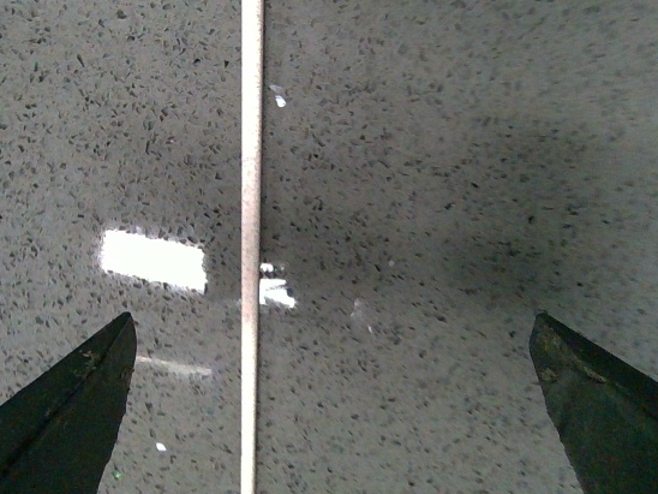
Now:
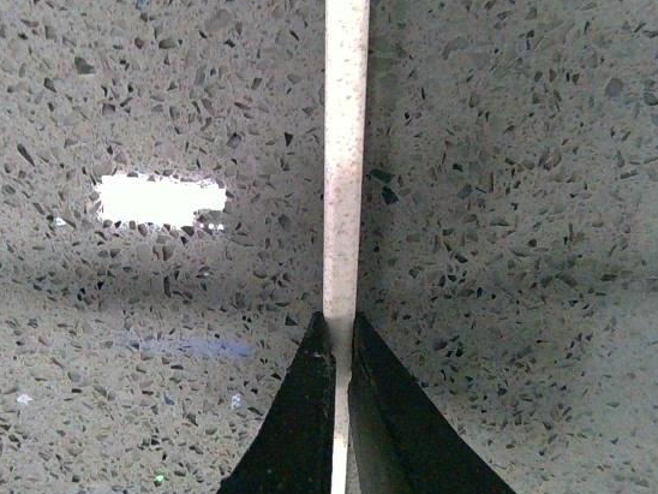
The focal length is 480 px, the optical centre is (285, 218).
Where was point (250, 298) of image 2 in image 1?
[195, 158]
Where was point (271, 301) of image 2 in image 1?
[207, 160]
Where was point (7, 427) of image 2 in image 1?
[31, 239]
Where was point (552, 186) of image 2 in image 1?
[372, 102]
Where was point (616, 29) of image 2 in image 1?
[401, 16]
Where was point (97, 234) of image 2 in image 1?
[111, 109]
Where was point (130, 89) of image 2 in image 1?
[143, 27]
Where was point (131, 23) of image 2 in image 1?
out of view
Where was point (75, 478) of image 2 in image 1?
[66, 283]
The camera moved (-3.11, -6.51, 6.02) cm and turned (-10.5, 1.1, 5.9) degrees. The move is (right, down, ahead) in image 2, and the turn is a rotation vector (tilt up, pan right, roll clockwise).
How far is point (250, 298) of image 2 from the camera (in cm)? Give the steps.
Same point in image 1: (195, 158)
Lens distortion: small
Corrected for the turn = (195, 158) rotated by (10.5, -1.1, -5.9) degrees = (171, 76)
Disparity in y = 76 - 298 = -222 px
Pixels from centre = 76 - 218 = -142 px
Depth = (focal length * move down - pixels from centre * move ahead) / disparity = (480 * (-6.51) - (-142) * 6.02) / (-222) = (-3124.8 - (-854.84)) / (-222) = -2269.96 / (-222) = 10.2 cm
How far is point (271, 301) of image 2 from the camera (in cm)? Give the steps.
Same point in image 1: (207, 160)
Lens distortion: small
Corrected for the turn = (207, 160) rotated by (10.5, -1.1, -5.9) degrees = (184, 77)
Disparity in y = 77 - 301 = -224 px
Pixels from centre = 77 - 218 = -141 px
Depth = (focal length * move down - pixels from centre * move ahead) / disparity = (480 * (-6.51) - (-141) * 6.02) / (-224) = (-3124.8 - (-848.82)) / (-224) = -2275.98 / (-224) = 10.2 cm
